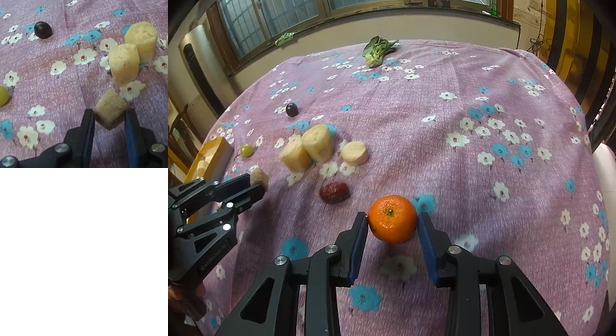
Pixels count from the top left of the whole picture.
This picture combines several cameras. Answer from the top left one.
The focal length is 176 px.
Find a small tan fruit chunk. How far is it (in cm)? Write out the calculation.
Location: (110, 112)
Opposite edges: (99, 123), (121, 97)
Span in the image = sqrt((121 - 99)^2 + (123 - 97)^2) = 34 px
Physical span: about 2.5 cm
Distance from the camera = focal length * physical span / span in the image = 176 * 2.5 / 34 = 12.9 cm
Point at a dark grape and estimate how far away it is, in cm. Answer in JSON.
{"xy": [42, 29], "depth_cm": 23.2}
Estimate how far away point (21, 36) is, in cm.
26.0
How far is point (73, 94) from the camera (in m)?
0.18
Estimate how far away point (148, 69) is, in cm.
18.3
